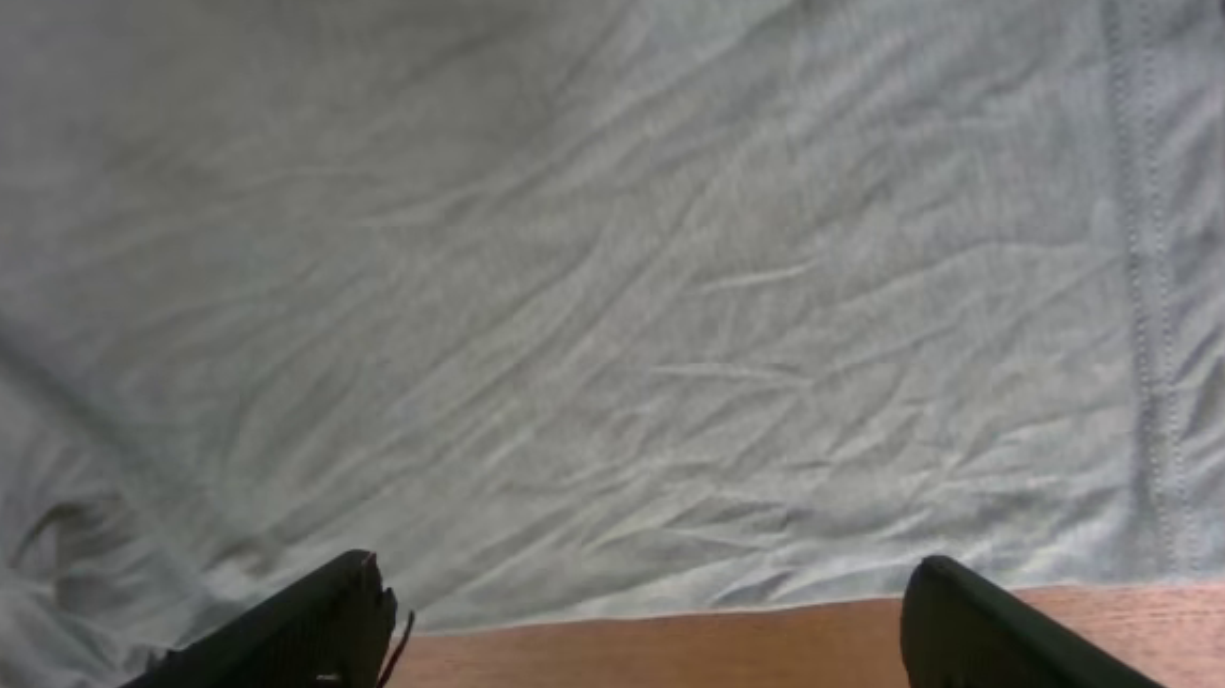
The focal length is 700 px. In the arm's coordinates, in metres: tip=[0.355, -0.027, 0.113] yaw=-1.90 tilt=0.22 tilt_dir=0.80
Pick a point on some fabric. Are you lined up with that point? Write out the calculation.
Fabric: pixel (672, 283)
Spot straight below the gripper: (727, 319)
Gap right in the image: about -0.017 m
Gap up in the image: about 0.010 m
Image right, in the arm's axes = (cos(yaw), sin(yaw)) = (cos(-1.90), sin(-1.90)) = (-0.323, -0.946)
Image up, in the arm's axes = (-sin(yaw), cos(yaw)) = (0.946, -0.323)
Move = gap right * image right + gap up * image up = -0.017 * (-0.323, -0.946) + 0.010 * (0.946, -0.323) = (0.015, 0.013) m
New position = tip + move = (0.355, -0.027) + (0.015, 0.013) = (0.370, -0.014) m
Distance to move = sqrt(0.015^2 + 0.013^2) = 0.01985 m
Lined up (within 0.02 m)? 0.01985 < 0.02, so yes
